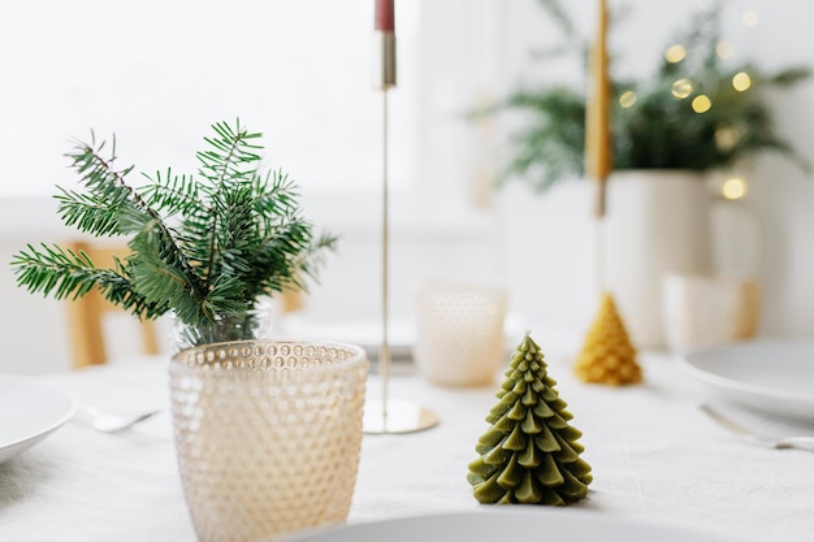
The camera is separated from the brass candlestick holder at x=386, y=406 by 937 mm.
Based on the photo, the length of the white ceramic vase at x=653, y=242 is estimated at 176 mm.
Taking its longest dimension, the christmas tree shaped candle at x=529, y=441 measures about 103 mm.
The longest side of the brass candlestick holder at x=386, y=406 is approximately 313 mm.
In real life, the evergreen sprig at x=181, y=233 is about 197 mm long.
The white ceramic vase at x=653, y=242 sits 1218 mm from the camera.
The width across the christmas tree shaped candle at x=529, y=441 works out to 64 mm.
